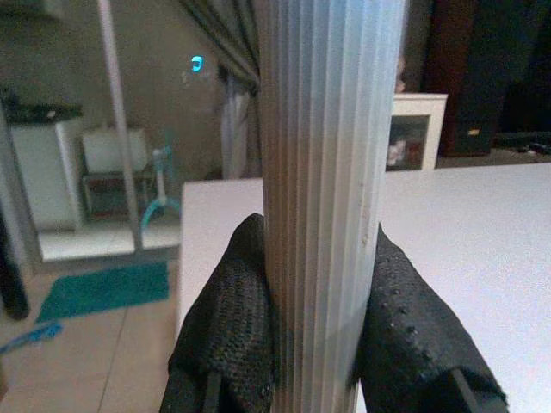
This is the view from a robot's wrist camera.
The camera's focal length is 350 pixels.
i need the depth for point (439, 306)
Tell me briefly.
Maybe 0.06 m.

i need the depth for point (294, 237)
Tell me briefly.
Maybe 0.06 m.

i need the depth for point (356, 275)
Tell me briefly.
Maybe 0.06 m.

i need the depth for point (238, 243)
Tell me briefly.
Maybe 0.08 m.

